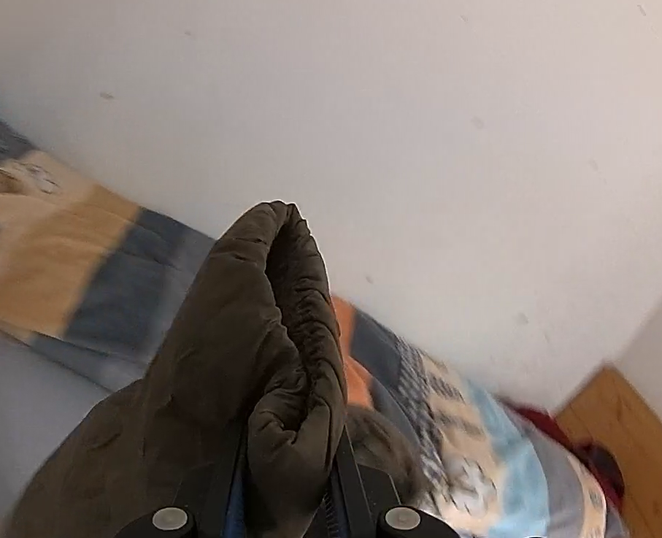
From where this photo was taken, how far away is the point at <567, 428>, in inches? A rough figure will do. Answer in JSON.
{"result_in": 48}
Say the depth of the point at <74, 268>. (Unit: inches) A rough figure will do. Answer in JSON.
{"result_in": 21}
Camera-to-point at <498, 104> range, in inches? A rough figure will do. Answer in JSON.
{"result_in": 35}
Tell which is farther away: the point at <449, 368> or the point at <31, 40>. Answer in JSON.
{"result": "point at <449, 368>"}
Estimate how far from the lens the point at <444, 406> is. (Unit: inches) A rough figure will do. Answer in JSON.
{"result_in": 33}
Camera-to-point at <446, 512> range, in inches? A rough figure will do. Answer in JSON.
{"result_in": 25}
